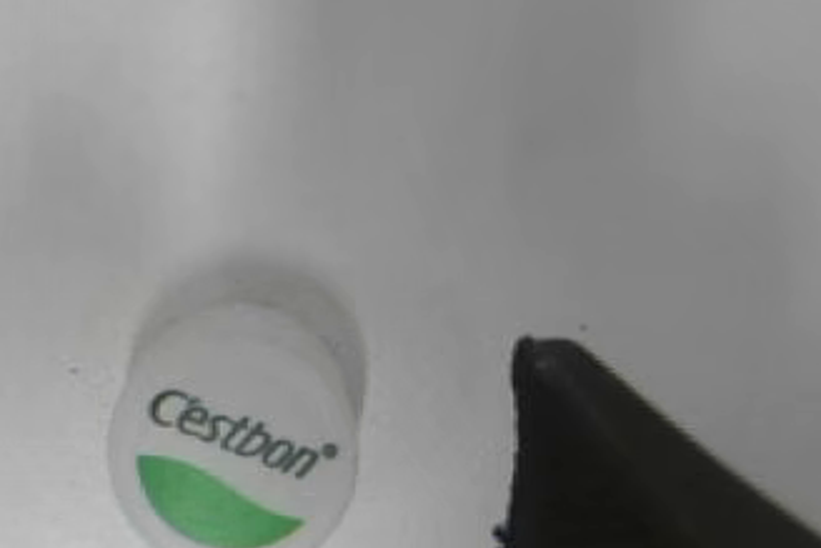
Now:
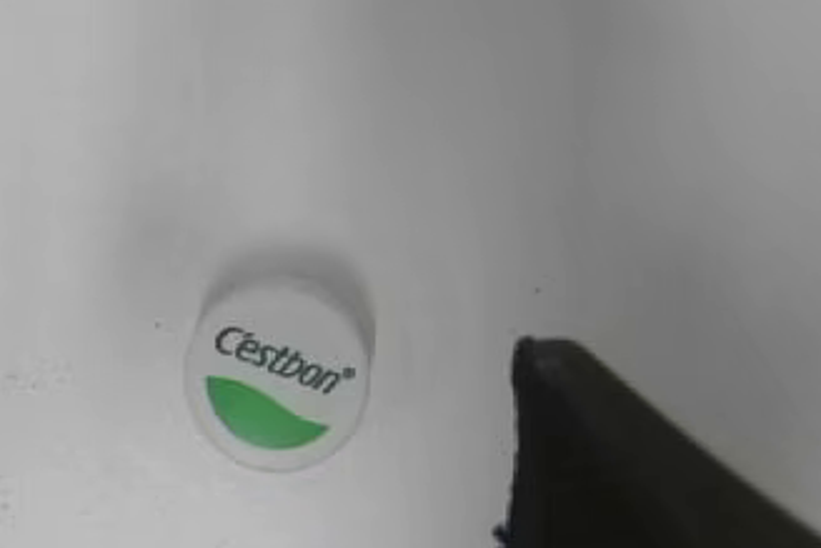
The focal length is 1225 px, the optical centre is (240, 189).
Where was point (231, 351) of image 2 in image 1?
[171, 422]
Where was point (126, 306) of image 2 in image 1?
[31, 348]
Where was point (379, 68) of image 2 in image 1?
[364, 24]
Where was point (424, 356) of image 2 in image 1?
[428, 405]
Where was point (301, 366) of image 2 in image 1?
[266, 442]
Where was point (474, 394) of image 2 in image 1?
[494, 451]
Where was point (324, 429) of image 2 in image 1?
[299, 522]
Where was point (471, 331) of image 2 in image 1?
[491, 372]
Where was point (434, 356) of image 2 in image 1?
[441, 404]
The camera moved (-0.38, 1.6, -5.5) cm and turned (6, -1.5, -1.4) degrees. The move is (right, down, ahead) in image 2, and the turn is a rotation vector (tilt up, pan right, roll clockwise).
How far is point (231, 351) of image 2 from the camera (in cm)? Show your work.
In image 1: (171, 422)
Lens distortion: small
Without the rotation = (171, 422) rotated by (-6, 1.5, 1.4) degrees = (194, 556)
Disparity in y = 556 - 351 = 205 px
Pixels from centre = 556 - 189 = 367 px
Depth = (focal length · move down - pixels from centre · move ahead) / disparity = (1225 · 1.6 - 367 · (-5.5)) / 205 = (1960 - (-2018.5)) / 205 = 3978.5 / 205 = 19.4 cm
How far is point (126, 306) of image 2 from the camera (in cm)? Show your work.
In image 1: (31, 348)
Lens distortion: small
Without the rotation = (31, 348) rotated by (-6, 1.5, 1.4) degrees = (55, 475)
Disparity in y = 475 - 306 = 169 px
Pixels from centre = 475 - 189 = 286 px
Depth = (focal length · move down - pixels from centre · move ahead) / disparity = (1225 · 1.6 - 286 · (-5.5)) / 169 = (1960 - (-1573)) / 169 = 3533 / 169 = 20.9 cm
